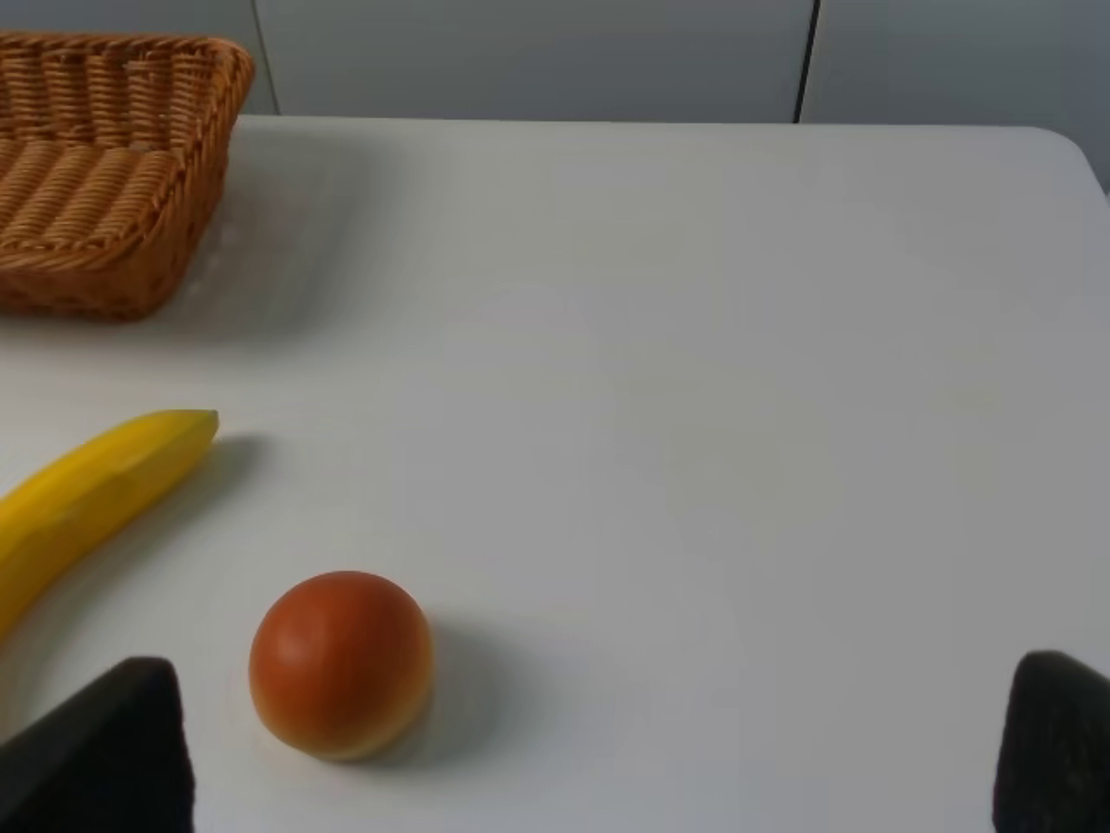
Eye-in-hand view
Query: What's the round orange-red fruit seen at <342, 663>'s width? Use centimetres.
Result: 6.1cm
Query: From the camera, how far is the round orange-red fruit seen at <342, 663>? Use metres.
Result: 0.348m
